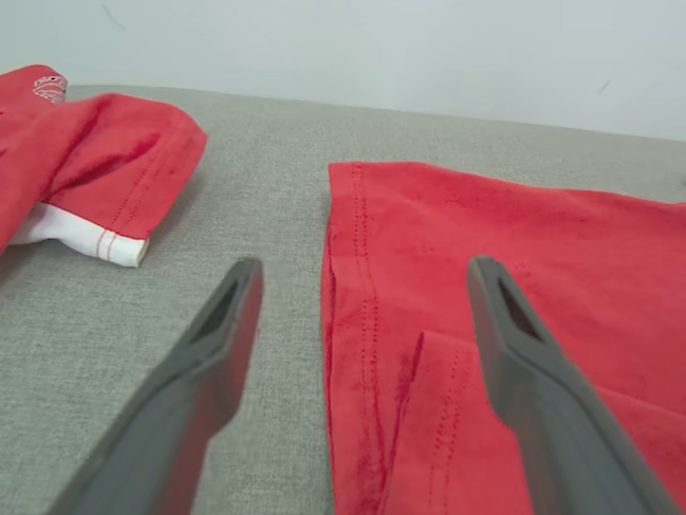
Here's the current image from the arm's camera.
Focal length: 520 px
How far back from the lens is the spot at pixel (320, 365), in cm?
That's 19.7 centimetres.
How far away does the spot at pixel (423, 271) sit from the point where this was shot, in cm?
It's 22.8 centimetres away.
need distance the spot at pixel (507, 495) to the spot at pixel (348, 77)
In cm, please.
I'd say 49.8 centimetres.
